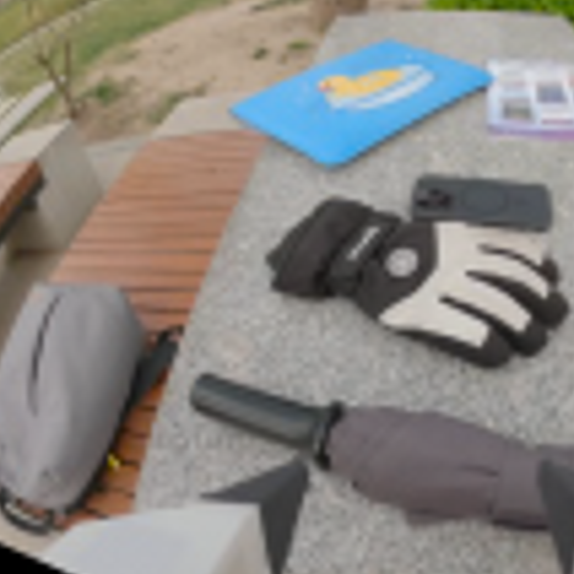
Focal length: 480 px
nearest pick (the spot at pixel column 56, row 165, the spot at pixel column 560, row 452): the spot at pixel column 560, row 452
closest to lens, the spot at pixel column 219, row 430 or the spot at pixel column 452, row 500: the spot at pixel column 452, row 500
far object the spot at pixel column 13, row 289 vs the spot at pixel column 268, row 132: the spot at pixel column 13, row 289
d(the spot at pixel column 89, row 186, the spot at pixel column 56, row 165): 22.3cm
depth of the spot at pixel column 89, row 186: 203.5cm
